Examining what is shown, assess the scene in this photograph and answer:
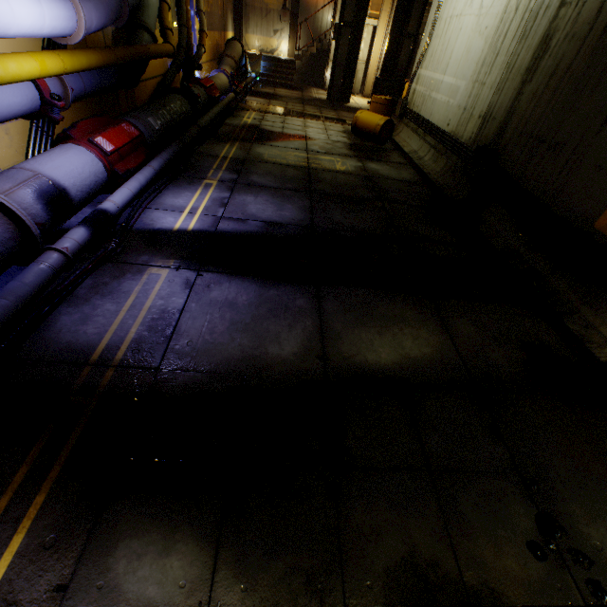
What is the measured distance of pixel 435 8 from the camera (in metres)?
9.48

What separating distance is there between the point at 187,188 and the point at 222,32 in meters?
16.2

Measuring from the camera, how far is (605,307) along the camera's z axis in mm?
3846

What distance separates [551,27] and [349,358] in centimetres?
669

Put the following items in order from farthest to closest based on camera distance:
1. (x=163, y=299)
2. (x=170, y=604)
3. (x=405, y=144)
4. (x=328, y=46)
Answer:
(x=328, y=46)
(x=405, y=144)
(x=163, y=299)
(x=170, y=604)

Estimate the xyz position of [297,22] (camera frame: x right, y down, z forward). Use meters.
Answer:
(-0.38, -17.29, 18.66)

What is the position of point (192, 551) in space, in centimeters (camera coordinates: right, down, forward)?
(-66, 147, 179)

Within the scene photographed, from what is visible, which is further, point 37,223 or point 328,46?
point 328,46

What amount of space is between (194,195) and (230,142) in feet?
11.7

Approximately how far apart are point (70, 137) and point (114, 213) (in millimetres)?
1473

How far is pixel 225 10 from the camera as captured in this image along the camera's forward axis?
16234 mm

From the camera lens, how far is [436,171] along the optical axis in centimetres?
821

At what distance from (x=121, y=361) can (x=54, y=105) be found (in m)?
3.72

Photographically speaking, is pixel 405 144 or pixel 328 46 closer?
pixel 405 144

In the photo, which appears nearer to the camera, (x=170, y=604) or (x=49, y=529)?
(x=170, y=604)

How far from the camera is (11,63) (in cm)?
311

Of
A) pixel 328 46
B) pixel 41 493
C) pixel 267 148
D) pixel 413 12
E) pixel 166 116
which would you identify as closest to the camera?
pixel 41 493

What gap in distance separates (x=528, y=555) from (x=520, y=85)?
7265 mm

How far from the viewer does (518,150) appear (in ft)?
18.3

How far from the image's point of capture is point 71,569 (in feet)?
5.48

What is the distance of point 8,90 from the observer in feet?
11.4

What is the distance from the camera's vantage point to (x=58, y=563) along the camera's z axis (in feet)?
5.51

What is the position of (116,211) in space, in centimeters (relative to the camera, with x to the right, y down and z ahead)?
(-257, -126, 417)
